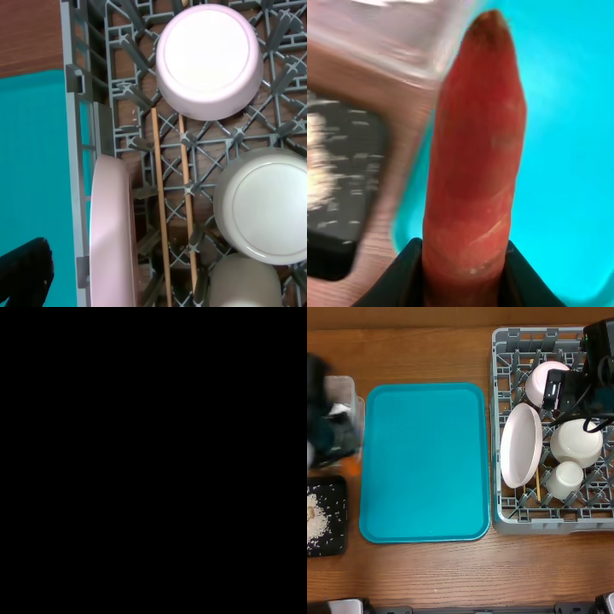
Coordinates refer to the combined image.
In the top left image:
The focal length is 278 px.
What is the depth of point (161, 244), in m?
0.337
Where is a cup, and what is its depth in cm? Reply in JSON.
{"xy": [244, 285], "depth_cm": 23.8}
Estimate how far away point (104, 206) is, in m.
0.178
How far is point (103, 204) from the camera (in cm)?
17.9
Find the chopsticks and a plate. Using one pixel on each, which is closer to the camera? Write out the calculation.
Chopsticks: at (159, 188), depth ≈ 33.4 cm
Plate: at (110, 230), depth ≈ 16.7 cm
Compare the depths: 16.7 < 33.4
Closer to the camera: plate
